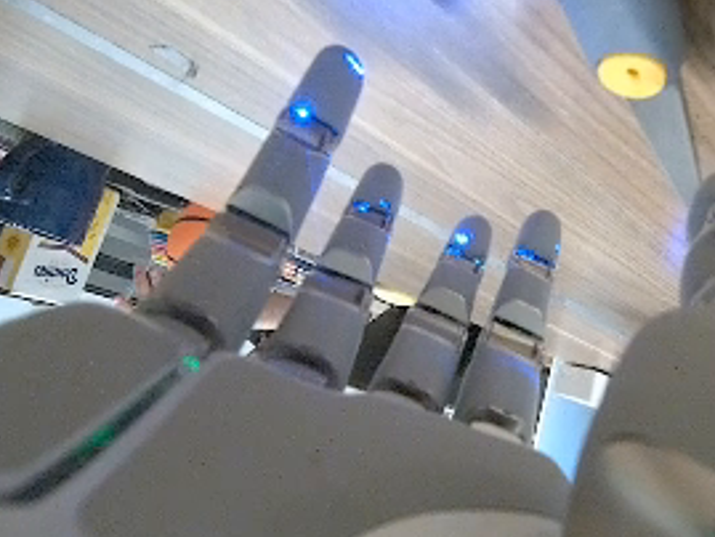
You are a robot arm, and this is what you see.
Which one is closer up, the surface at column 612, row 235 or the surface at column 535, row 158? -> The surface at column 535, row 158.
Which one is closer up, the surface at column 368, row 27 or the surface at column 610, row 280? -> The surface at column 368, row 27.
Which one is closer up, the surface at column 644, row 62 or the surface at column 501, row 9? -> The surface at column 644, row 62.
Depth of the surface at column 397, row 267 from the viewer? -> Roughly 553 millimeters.
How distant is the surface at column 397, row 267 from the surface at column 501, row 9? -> Roughly 404 millimeters.
